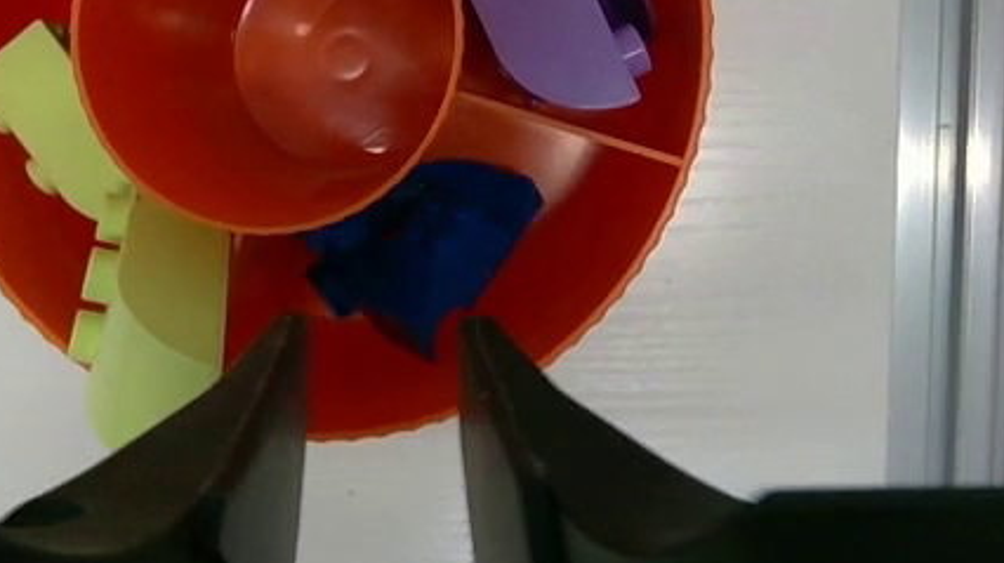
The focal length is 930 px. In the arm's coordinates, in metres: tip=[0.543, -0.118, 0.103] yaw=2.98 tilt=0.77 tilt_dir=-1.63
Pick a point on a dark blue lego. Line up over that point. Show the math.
Dark blue lego: at (411, 260)
Where the gripper would land: (410, 270)
Gap right in the image ≈ 0.001 m
Gap up in the image ≈ 0.001 m
Image right, in the arm's axes = (cos(yaw), sin(yaw)) = (cos(2.98), sin(2.98)) = (-0.987, 0.161)
Image up, in the arm's axes = (-sin(yaw), cos(yaw)) = (-0.161, -0.987)
Move = gap right · image right + gap up · image up = 0.001 · (-0.987, 0.161) + 0.001 · (-0.161, -0.987) = (-0.001, -0.001) m
New position = tip + move = (0.543, -0.118) + (-0.001, -0.001) = (0.542, -0.119) m
Length of the move = √((-0.001)² + (-0.001)²) = 0.001 m
Lined up to begin with (within 0.02 m)? 0.001 < 0.02, so yes
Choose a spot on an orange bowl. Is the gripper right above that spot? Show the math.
Orange bowl: at (378, 389)
Where the gripper would land: (410, 270)
Gap right in the image ≈ -0.005 m
Gap up in the image ≈ -0.023 m
Image right, in the arm's axes = (cos(yaw), sin(yaw)) = (cos(2.98), sin(2.98)) = (-0.987, 0.161)
Image up, in the arm's axes = (-sin(yaw), cos(yaw)) = (-0.161, -0.987)
Move = gap right · image right + gap up · image up = -0.005 · (-0.987, 0.161) + (-0.023) · (-0.161, -0.987) = (0.009, 0.022) m
New position = tip + move = (0.543, -0.118) + (0.009, 0.022) = (0.552, -0.096) m
Length of the move = √(0.009² + 0.022²) = 0.024 m
Lined up (within 0.02 m)? 0.024 ≥ 0.02, so no
